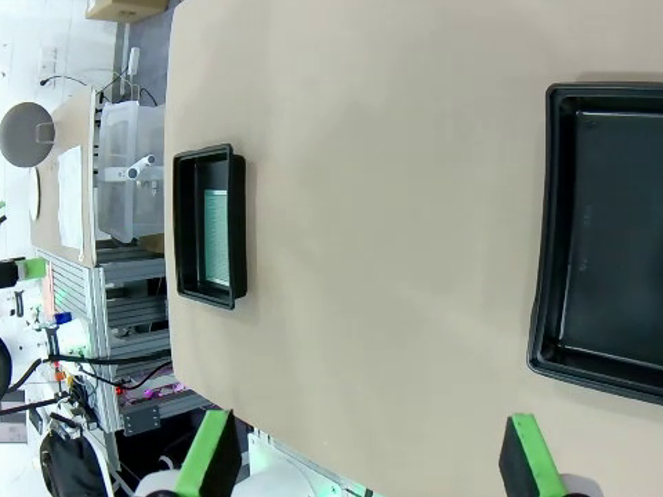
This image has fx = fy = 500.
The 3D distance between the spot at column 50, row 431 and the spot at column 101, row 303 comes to 0.61 m.
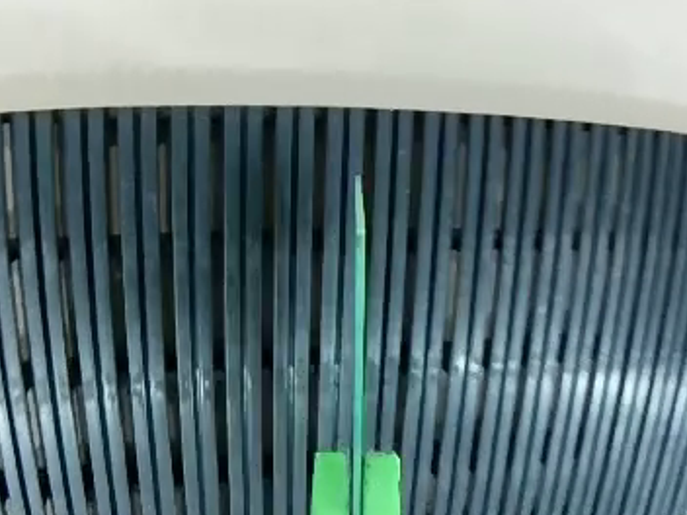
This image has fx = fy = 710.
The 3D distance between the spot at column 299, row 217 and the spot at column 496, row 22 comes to 0.10 m.
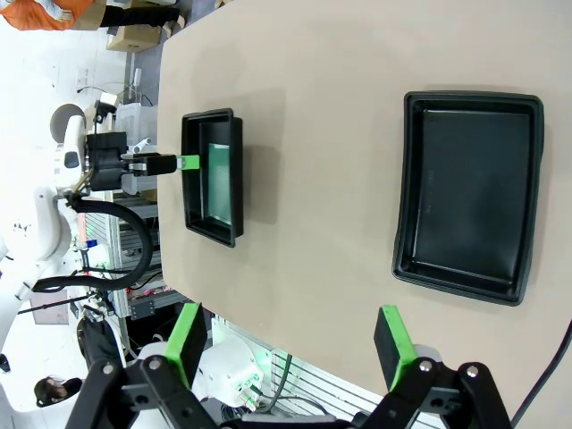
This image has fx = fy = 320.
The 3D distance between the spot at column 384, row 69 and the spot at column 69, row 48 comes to 3.35 m.
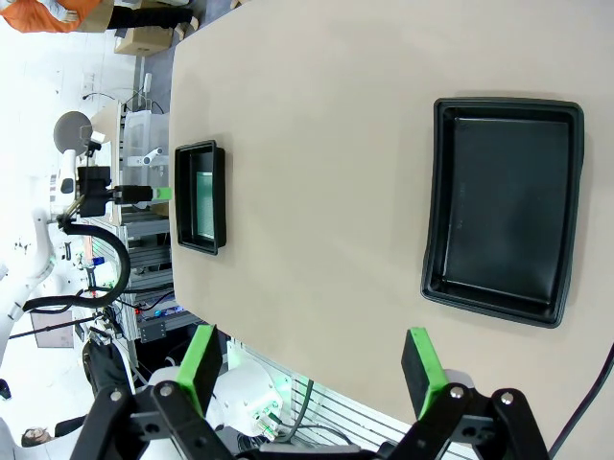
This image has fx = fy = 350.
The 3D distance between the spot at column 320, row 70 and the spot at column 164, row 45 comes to 2.65 m.
